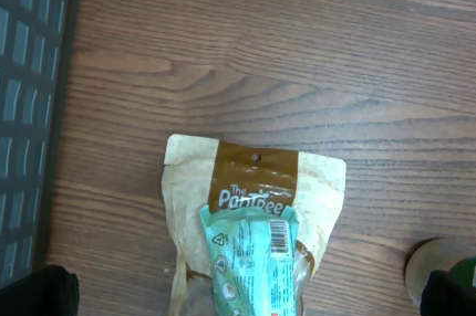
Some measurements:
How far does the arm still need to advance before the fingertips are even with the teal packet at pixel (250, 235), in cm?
About 14.3 cm.
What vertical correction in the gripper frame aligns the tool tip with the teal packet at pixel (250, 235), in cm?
Down: 9.5 cm.
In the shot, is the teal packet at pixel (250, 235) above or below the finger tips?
Above.
